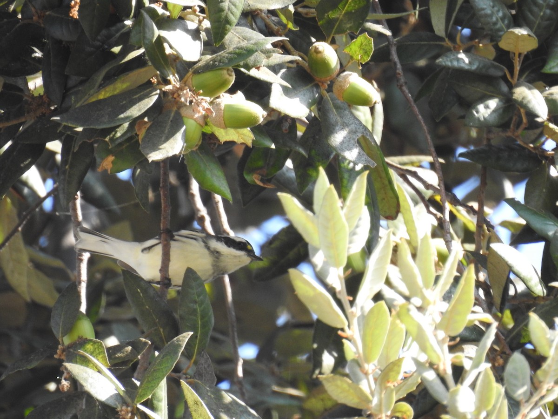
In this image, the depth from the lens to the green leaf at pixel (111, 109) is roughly 56.0 cm.
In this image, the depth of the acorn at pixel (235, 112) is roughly 56.3 cm.
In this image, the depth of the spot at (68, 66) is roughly 62.1 cm.
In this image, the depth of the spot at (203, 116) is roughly 57.4 cm.
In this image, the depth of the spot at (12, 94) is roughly 67.7 cm.
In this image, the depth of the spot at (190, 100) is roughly 57.3 cm.
